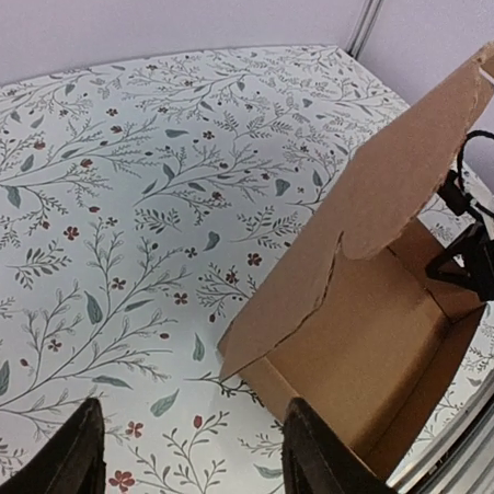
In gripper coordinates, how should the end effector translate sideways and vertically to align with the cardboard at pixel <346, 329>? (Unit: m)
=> right 0.159 / down 0.162
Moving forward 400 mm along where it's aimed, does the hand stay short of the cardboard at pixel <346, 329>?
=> No
